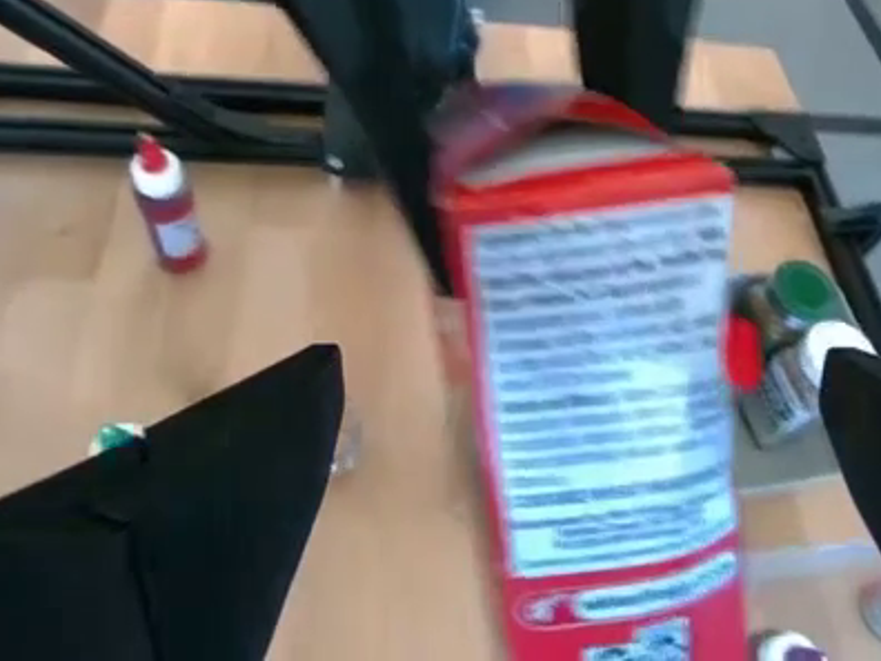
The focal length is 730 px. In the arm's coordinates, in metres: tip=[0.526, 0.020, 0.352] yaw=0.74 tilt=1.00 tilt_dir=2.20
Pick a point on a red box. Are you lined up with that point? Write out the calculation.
Red box: at (586, 208)
Spot straight below the gripper: (592, 377)
Gap right in the picture ≈ -0.006 m
Gap up in the picture ≈ 0.012 m
Picture right, in the arm's axes = (cos(yaw), sin(yaw)) = (cos(0.74), sin(0.74)) = (0.738, 0.674)
Picture up, in the arm's axes = (-sin(yaw), cos(yaw)) = (-0.674, 0.738)
Move = gap right × picture right + gap up × picture up = -0.006 × (0.738, 0.674) + 0.012 × (-0.674, 0.738) = (-0.013, 0.005) m
Goal = tip + move = (0.526, 0.020) + (-0.013, 0.005) = (0.513, 0.025) m
Distance to move = √((-0.013)² + 0.005²) = 0.014 m
Lined up (within 0.02 m)? 0.014 < 0.02, so yes
